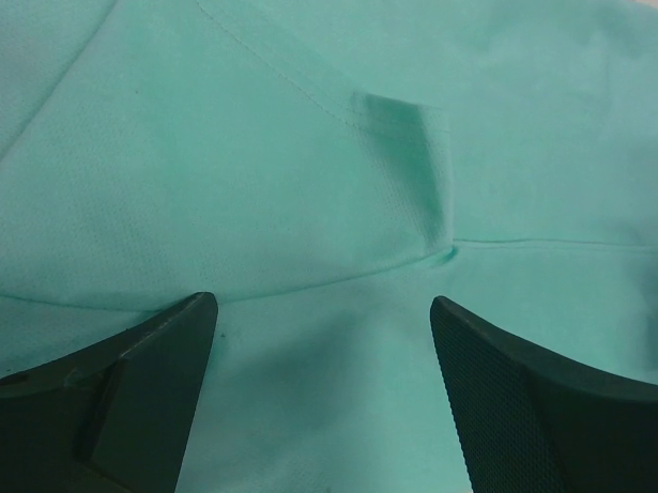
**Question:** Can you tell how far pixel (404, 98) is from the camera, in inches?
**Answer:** Roughly 8.2 in.

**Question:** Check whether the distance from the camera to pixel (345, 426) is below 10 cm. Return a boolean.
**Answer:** False

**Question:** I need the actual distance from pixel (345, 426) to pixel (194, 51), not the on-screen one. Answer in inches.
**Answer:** Roughly 6.3 in.

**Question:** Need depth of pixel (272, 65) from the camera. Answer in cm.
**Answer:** Roughly 17.6 cm.

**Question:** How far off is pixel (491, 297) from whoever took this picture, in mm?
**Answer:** Roughly 223 mm.

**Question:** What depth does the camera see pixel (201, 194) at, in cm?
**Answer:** Roughly 15.3 cm.

